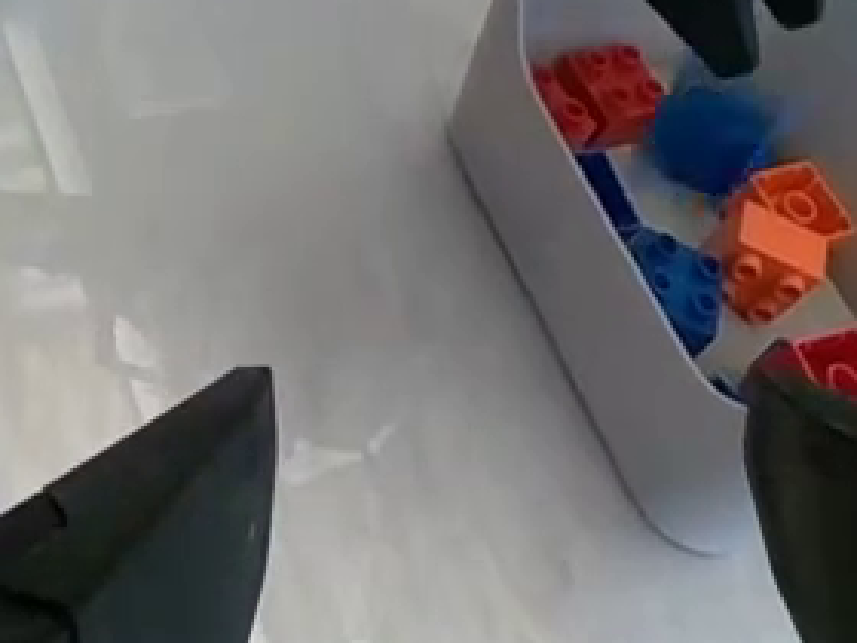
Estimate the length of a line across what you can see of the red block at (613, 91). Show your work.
Physical size ≈ 3.7 cm
Endpoints: (592, 50), (639, 140)
Size in pixels = √((639 - 592)² + (140 - 50)²) = 102 px
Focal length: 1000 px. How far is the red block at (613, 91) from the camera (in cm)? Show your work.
Distance = focal length · physical size / size in pixels = 1000 · 3.7 / 102 = 36.3 cm
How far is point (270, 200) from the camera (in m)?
0.319
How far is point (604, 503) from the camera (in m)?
0.296
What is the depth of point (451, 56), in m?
0.381
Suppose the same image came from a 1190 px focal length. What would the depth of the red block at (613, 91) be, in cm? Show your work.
Distance = focal length · physical size / size in pixels = 1190 · 3.7 / 102 = 43.2 cm
